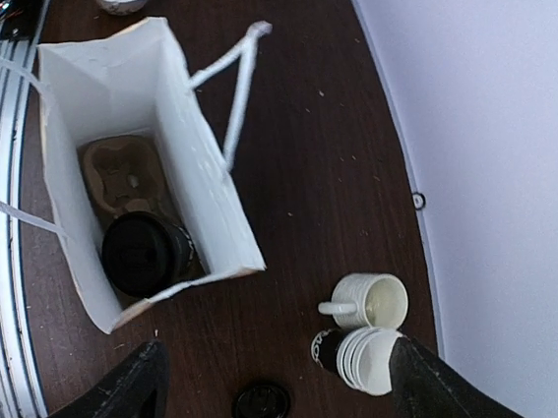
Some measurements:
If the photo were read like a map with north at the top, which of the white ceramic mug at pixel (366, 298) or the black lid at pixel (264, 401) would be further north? the white ceramic mug
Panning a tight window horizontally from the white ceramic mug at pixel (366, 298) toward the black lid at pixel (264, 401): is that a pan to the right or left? left
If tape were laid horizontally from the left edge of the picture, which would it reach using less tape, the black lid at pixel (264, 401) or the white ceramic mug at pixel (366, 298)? the black lid
